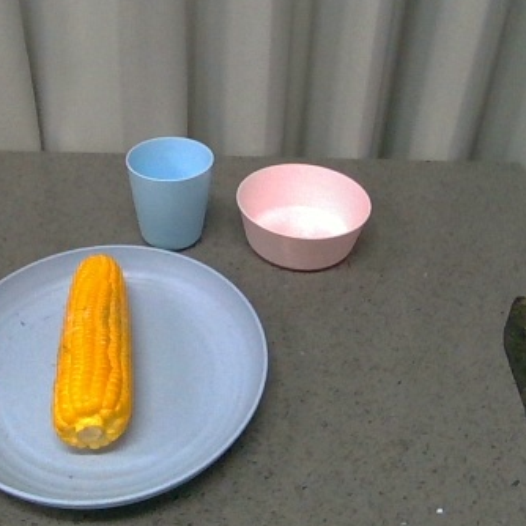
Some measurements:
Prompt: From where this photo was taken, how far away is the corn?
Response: 406 millimetres.

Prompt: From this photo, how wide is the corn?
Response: 47 millimetres.

